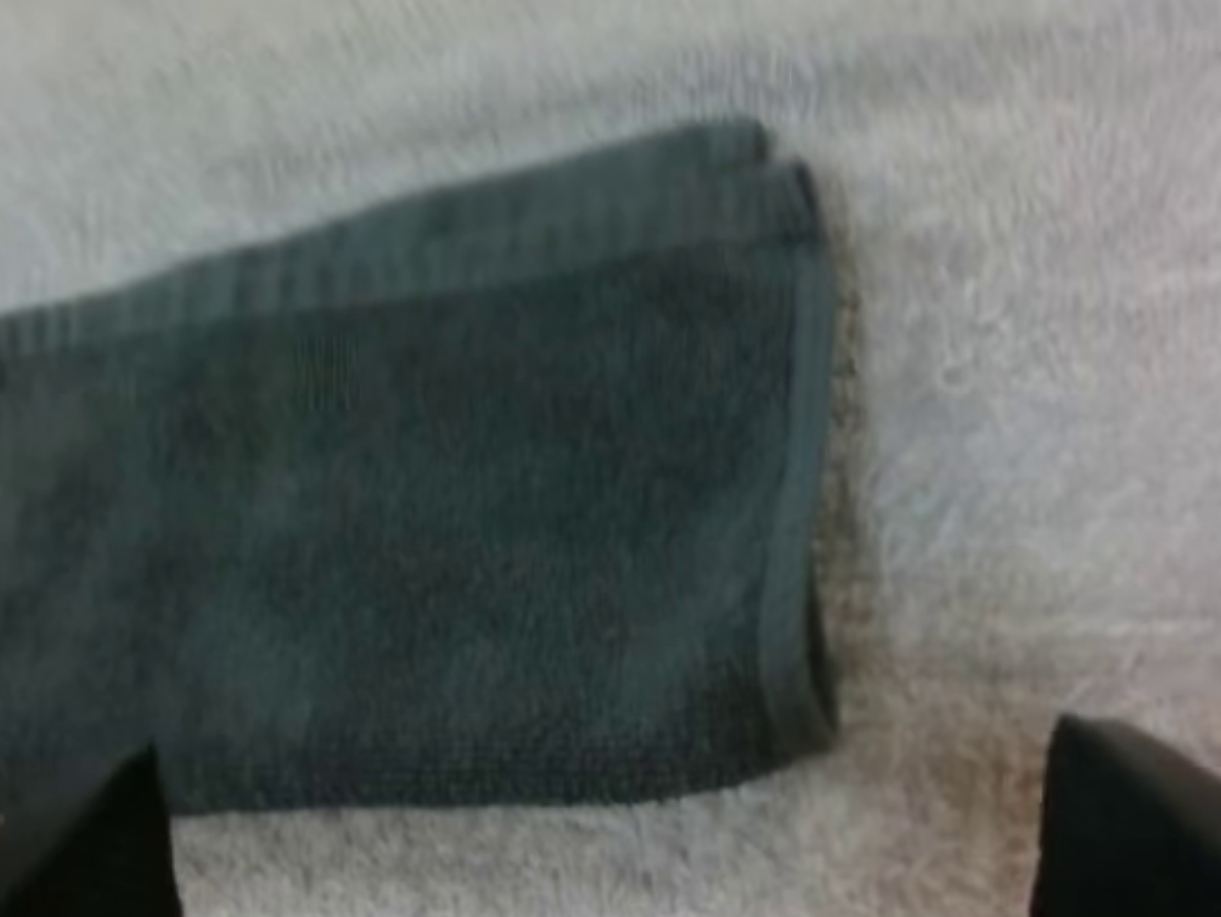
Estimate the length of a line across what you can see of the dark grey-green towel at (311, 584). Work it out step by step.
Real size: about 14.4 cm
Edges: (304, 234), (317, 804)
Size in the image = sqrt((317 - 304)^2 + (804 - 234)^2) = 570 px
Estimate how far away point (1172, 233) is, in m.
0.257
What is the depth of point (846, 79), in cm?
29.6
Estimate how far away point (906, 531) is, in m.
0.267
